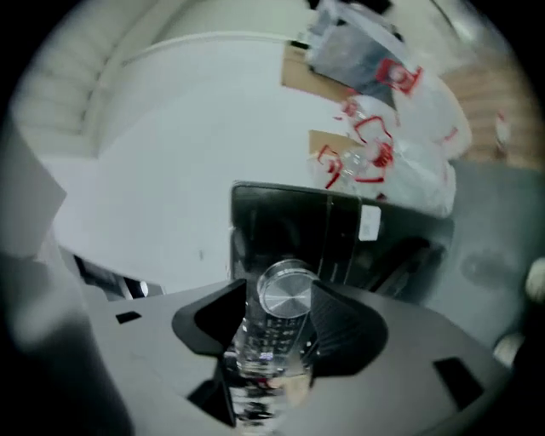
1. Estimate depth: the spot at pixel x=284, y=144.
around 0.793 m
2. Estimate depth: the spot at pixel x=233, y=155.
around 0.755 m
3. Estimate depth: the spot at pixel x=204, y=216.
around 0.812 m
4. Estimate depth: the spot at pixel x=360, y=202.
around 0.128 m
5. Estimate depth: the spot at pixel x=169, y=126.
around 0.621 m
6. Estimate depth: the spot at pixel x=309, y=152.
around 0.819 m
